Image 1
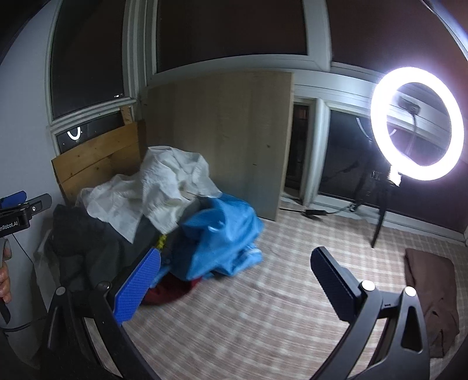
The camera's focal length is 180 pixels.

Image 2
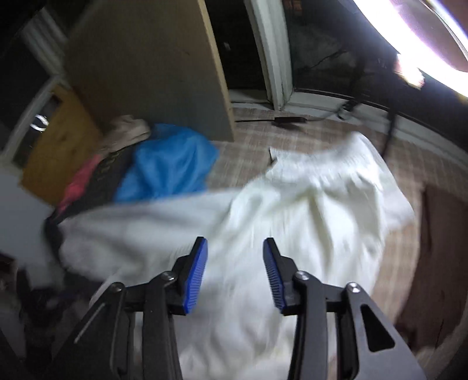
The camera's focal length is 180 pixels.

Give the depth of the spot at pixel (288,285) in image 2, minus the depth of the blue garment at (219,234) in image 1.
-0.252 metres
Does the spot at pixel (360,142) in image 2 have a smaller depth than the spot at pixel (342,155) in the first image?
yes
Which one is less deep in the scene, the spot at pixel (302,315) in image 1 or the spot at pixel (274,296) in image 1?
the spot at pixel (302,315) in image 1
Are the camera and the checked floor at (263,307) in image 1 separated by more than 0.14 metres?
yes
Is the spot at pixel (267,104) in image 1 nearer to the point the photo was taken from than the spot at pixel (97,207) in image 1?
no
